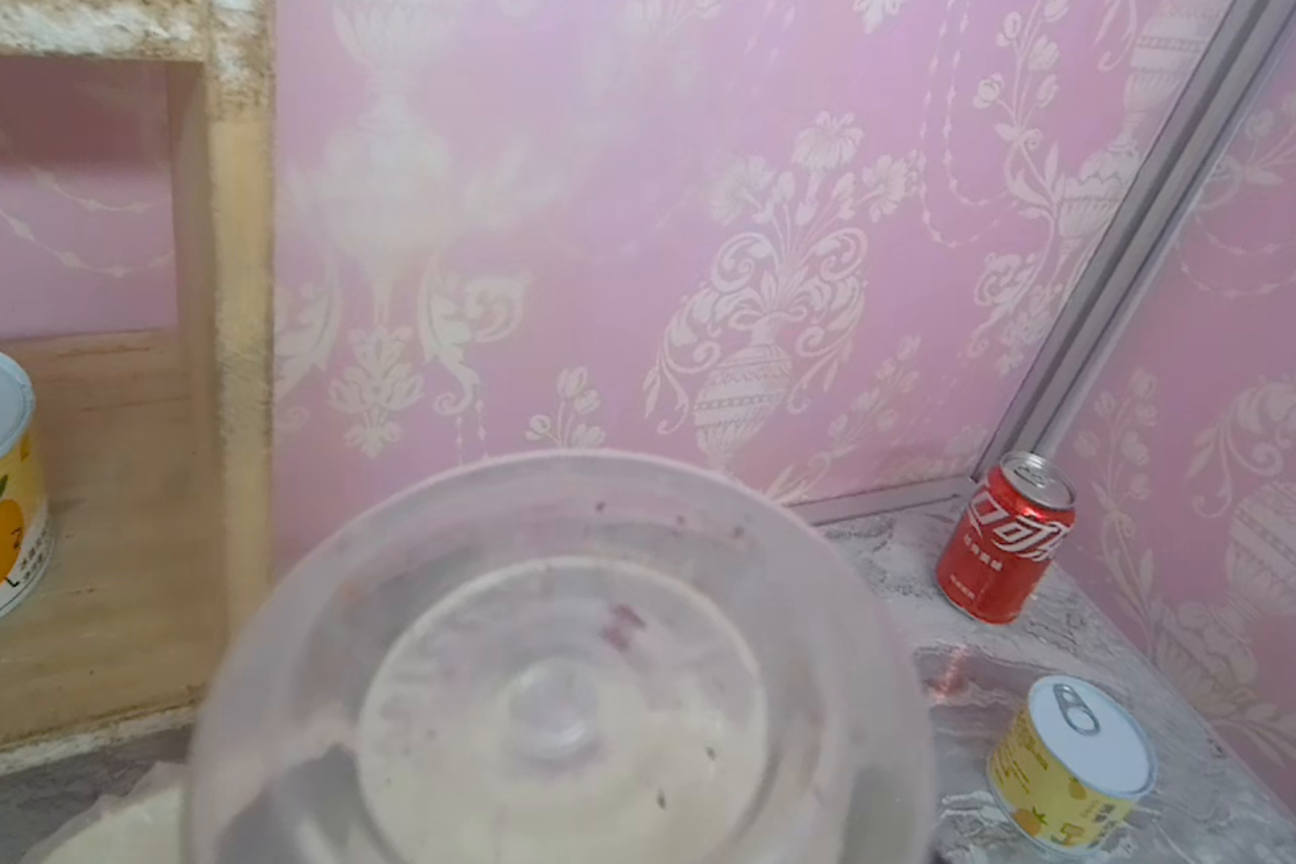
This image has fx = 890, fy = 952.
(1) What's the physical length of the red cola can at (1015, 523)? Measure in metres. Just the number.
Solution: 0.122
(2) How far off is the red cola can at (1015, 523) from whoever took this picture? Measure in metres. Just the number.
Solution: 0.631
